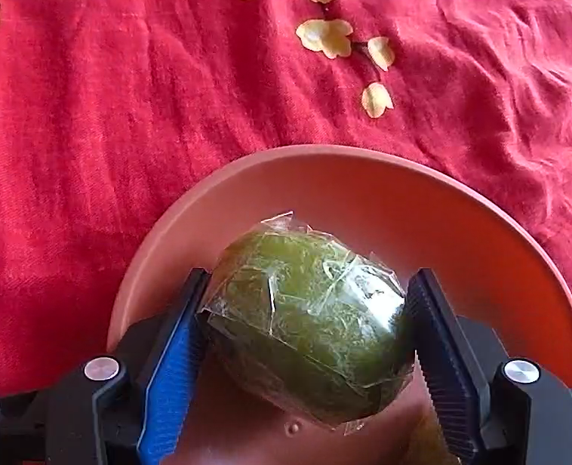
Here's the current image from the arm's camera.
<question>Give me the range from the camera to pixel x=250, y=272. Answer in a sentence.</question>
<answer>From the viewpoint of this photo, pixel x=250, y=272 is 0.102 m away.</answer>
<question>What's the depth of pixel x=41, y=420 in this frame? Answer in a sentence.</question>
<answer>In camera coordinates, pixel x=41, y=420 has a depth of 0.073 m.</answer>
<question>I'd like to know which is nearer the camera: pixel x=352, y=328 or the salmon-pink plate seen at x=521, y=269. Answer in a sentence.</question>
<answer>Between pixel x=352, y=328 and the salmon-pink plate seen at x=521, y=269, the lens is nearest to pixel x=352, y=328.</answer>
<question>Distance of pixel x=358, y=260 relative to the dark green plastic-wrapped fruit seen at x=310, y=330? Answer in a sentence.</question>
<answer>The direct distance between the dark green plastic-wrapped fruit seen at x=310, y=330 and pixel x=358, y=260 works out to 0.022 m.</answer>
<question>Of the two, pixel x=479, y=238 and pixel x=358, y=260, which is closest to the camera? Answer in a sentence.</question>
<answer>When pixel x=479, y=238 and pixel x=358, y=260 are compared by distance to the camera, the closer is pixel x=358, y=260.</answer>
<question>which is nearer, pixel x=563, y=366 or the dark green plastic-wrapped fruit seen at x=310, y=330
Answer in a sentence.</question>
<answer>Looking at pixel x=563, y=366 and the dark green plastic-wrapped fruit seen at x=310, y=330, the camera sits closer to the dark green plastic-wrapped fruit seen at x=310, y=330.</answer>
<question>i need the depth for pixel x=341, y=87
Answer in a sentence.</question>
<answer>Along the camera's viewing axis, pixel x=341, y=87 is 0.168 m out.</answer>
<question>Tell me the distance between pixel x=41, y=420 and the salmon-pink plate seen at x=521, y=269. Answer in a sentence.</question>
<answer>The straight-line distance between pixel x=41, y=420 and the salmon-pink plate seen at x=521, y=269 is 0.149 m.</answer>
